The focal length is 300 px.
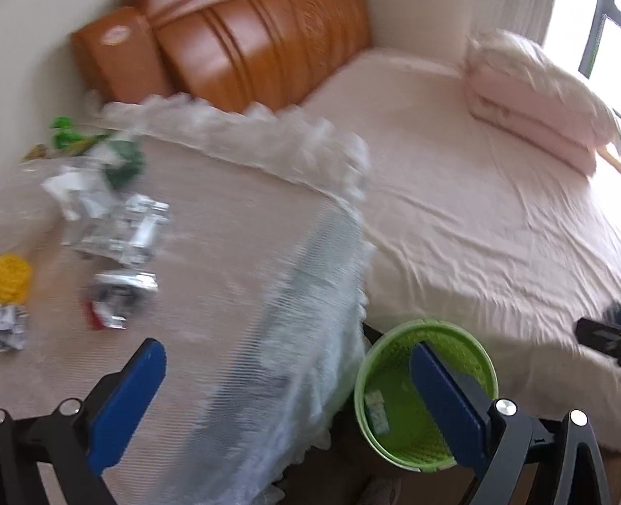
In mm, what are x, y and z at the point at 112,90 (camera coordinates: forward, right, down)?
(415, -361, -309)

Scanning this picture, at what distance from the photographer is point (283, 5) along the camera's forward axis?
2.314ft

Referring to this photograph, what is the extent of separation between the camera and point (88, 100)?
0.426 m

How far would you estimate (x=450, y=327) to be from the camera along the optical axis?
497mm

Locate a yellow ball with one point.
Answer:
(6, 277)

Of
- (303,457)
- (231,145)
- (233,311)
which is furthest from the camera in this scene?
(303,457)

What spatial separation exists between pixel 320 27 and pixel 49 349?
1178 millimetres

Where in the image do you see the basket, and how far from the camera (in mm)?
[408, 419], 602 mm

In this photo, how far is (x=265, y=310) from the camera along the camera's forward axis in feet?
0.731

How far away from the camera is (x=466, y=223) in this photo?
674 mm

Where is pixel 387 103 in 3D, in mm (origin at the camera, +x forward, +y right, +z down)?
(979, 285, -538)

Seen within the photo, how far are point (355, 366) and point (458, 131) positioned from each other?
0.861 metres

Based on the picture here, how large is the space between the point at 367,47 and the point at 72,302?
170.5 cm

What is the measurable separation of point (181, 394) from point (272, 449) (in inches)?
9.10

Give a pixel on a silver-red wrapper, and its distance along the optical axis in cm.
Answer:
(120, 298), 19.8 cm

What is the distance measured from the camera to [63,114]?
0.413 metres

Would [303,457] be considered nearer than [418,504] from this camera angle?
Yes

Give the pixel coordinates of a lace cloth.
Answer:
(243, 287)

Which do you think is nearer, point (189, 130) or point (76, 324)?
point (76, 324)

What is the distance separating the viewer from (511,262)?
0.612 meters

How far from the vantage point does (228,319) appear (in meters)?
0.216

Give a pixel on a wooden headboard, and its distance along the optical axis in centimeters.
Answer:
[243,30], 61.0 centimeters
